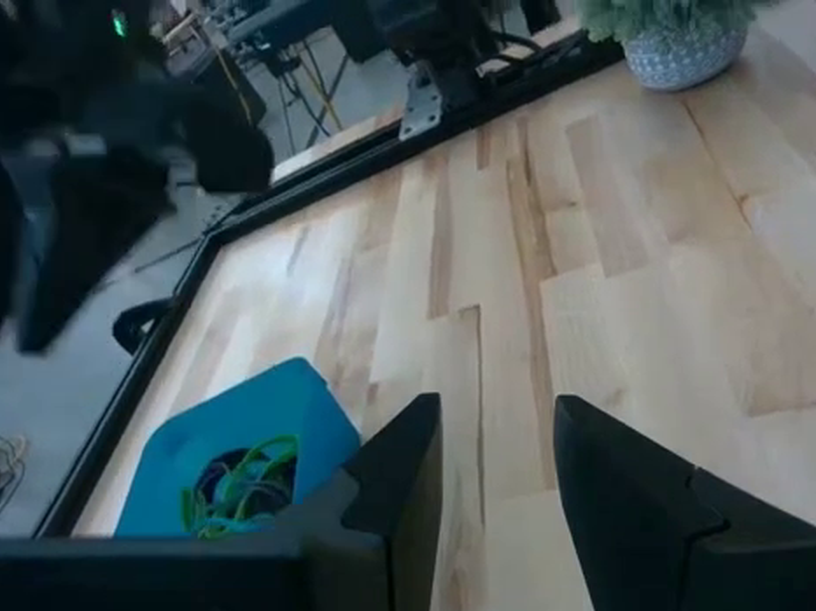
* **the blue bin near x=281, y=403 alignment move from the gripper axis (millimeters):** left 115, then down 113
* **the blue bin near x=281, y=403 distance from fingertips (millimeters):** 270
